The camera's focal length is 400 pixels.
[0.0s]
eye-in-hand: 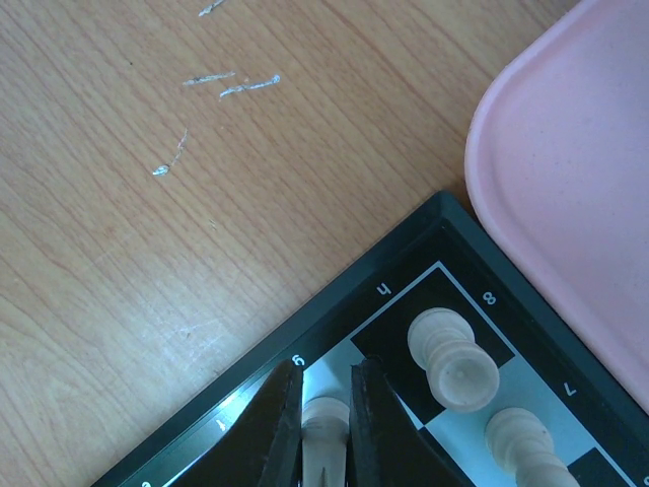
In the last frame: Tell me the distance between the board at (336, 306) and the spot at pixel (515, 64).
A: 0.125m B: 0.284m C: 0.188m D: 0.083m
D: 0.083m
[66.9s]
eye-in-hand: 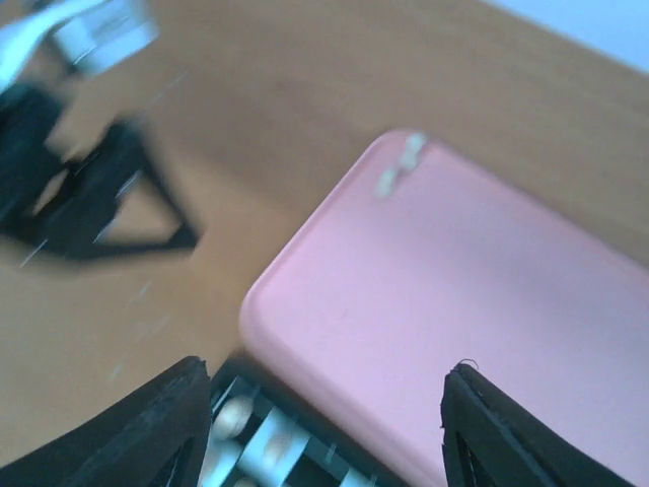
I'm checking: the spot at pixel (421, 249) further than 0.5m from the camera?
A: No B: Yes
A: No
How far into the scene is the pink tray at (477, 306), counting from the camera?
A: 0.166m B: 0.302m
B: 0.302m
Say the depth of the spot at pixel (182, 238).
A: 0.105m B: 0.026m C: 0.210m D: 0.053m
C: 0.210m
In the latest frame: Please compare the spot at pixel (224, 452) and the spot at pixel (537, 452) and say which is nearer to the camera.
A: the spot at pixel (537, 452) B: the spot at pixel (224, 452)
A: the spot at pixel (537, 452)
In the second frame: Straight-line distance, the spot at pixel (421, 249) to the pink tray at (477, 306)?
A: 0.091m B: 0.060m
B: 0.060m
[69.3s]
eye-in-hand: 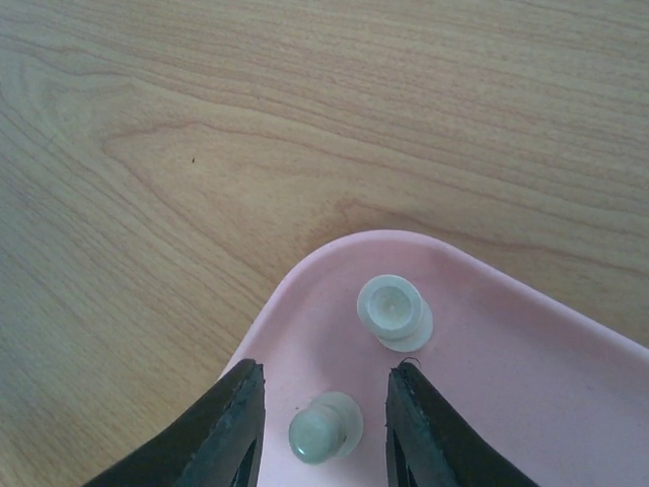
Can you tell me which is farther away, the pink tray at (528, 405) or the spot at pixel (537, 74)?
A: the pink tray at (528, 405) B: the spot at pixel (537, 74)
B: the spot at pixel (537, 74)
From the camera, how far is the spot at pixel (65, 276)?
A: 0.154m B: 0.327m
A: 0.154m
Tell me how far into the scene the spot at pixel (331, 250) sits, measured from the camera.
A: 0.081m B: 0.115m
B: 0.115m
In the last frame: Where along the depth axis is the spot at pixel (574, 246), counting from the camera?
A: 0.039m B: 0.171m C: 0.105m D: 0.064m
C: 0.105m
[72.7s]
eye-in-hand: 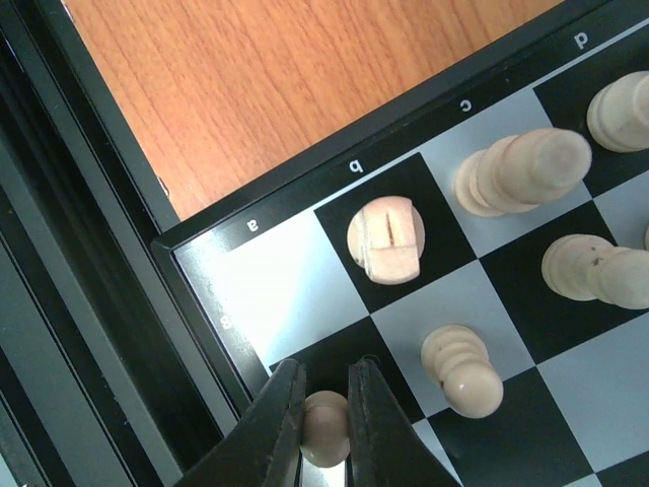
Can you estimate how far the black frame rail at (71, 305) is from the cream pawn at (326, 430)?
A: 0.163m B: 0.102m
B: 0.102m
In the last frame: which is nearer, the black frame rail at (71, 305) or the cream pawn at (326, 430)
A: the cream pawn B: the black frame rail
A: the cream pawn
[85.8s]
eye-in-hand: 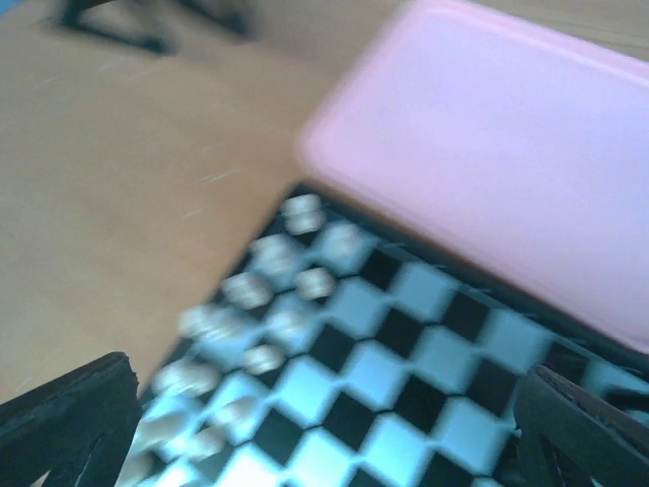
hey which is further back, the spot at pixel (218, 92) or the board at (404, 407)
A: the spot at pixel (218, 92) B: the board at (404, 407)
A: the spot at pixel (218, 92)
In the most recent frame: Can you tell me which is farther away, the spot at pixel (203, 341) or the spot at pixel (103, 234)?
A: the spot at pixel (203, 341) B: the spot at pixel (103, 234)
B: the spot at pixel (103, 234)
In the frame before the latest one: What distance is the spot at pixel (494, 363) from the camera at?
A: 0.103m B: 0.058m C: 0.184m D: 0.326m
A: 0.103m
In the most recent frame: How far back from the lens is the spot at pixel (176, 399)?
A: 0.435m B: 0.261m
B: 0.261m
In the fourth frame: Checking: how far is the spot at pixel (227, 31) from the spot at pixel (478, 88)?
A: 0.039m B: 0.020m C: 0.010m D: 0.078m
D: 0.078m
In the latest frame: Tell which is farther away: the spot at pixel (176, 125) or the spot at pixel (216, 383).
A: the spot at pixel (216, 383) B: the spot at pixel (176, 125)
B: the spot at pixel (176, 125)
